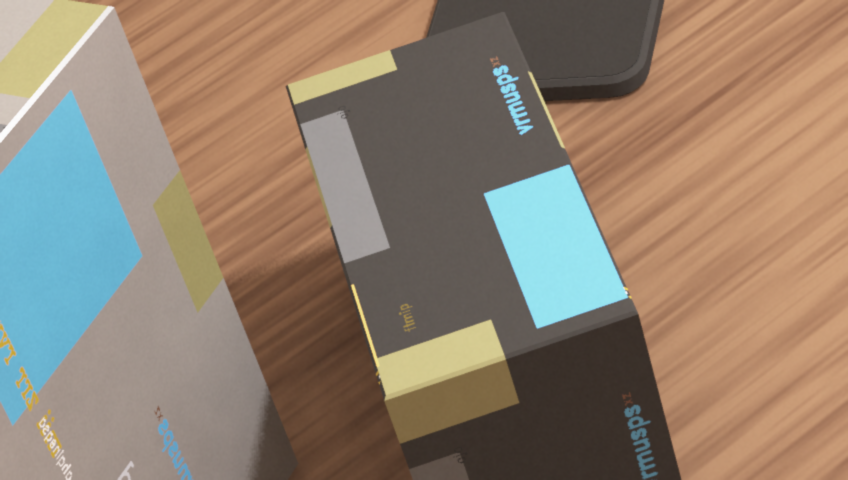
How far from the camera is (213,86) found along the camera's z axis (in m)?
0.823

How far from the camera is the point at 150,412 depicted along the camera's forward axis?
2.056 ft

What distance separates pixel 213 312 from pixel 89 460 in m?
0.055

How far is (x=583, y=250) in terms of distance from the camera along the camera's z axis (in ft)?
2.039

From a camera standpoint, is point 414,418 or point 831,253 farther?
point 831,253

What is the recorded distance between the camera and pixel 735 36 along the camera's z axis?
0.779 m

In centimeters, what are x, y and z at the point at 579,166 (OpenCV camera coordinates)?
(4.5, -2.1, 75.2)

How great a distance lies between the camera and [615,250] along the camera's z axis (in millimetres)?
723

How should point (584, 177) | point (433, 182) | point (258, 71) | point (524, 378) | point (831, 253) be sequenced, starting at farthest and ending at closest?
point (258, 71), point (584, 177), point (831, 253), point (433, 182), point (524, 378)

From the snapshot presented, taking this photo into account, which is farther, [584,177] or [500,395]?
[584,177]

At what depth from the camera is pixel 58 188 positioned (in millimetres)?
581

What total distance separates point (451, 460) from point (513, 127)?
0.307ft

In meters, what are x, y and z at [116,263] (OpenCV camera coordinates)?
(-0.072, 0.005, 0.605)

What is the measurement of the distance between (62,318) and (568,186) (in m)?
0.132

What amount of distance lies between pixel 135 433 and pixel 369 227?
0.257 feet

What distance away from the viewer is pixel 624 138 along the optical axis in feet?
2.482

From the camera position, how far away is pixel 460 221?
2.100ft
